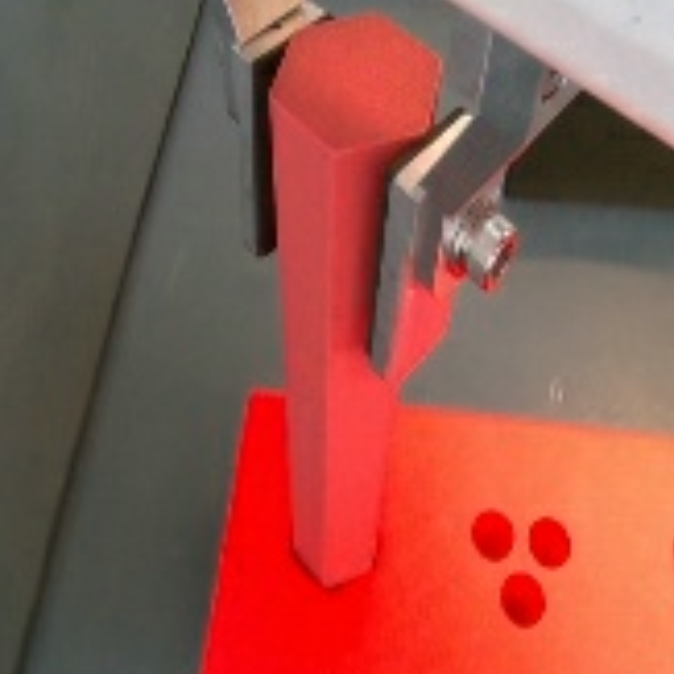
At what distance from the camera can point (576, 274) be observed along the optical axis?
35.7cm

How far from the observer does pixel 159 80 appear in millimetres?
407

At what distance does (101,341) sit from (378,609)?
185 mm

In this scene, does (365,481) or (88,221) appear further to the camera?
(88,221)

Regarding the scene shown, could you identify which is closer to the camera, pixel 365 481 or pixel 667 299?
pixel 365 481

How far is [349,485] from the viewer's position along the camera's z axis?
0.18 metres

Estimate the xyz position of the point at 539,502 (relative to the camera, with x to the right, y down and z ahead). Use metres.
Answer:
(0.075, 0.046, 0.240)

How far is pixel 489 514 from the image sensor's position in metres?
0.24

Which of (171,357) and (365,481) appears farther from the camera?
(171,357)

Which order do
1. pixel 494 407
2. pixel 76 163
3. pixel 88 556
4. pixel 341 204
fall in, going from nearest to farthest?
1. pixel 341 204
2. pixel 88 556
3. pixel 494 407
4. pixel 76 163

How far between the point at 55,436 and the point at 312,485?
0.536ft

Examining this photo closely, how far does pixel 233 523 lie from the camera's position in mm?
235

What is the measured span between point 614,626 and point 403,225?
15.6cm

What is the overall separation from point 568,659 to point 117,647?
0.18 meters

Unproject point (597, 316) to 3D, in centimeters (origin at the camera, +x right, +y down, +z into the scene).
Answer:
(13.4, -0.7, 34.5)

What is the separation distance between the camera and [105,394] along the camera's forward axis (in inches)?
12.60

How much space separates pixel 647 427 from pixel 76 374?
0.903 ft

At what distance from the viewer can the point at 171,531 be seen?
0.942 ft

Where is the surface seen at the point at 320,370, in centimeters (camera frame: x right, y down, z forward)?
(-0.4, 0.6, 15.6)

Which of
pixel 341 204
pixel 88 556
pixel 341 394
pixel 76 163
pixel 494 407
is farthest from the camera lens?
pixel 76 163

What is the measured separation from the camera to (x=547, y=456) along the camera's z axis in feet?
0.82

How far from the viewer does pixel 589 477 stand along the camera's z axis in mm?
245

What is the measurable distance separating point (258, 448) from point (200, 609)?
0.215 ft
